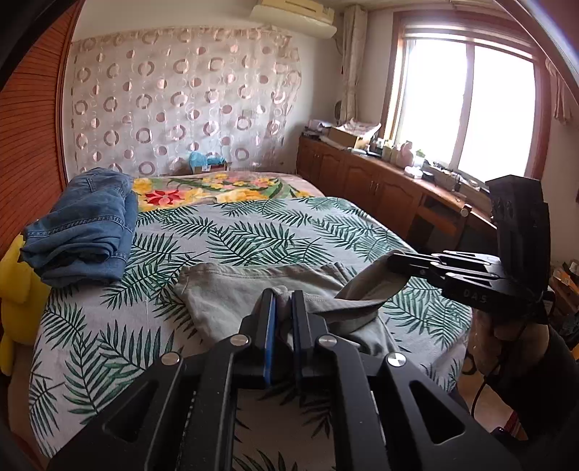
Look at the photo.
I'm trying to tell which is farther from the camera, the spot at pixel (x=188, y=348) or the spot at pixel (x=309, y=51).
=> the spot at pixel (x=309, y=51)
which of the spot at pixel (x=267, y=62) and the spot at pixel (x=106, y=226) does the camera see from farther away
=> the spot at pixel (x=267, y=62)
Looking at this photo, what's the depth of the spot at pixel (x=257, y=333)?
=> about 0.08 metres
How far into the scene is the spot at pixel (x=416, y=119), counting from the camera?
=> about 1.43 metres
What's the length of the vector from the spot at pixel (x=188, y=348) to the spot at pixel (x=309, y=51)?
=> about 2.48 metres
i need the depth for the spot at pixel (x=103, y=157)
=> about 1.37 metres
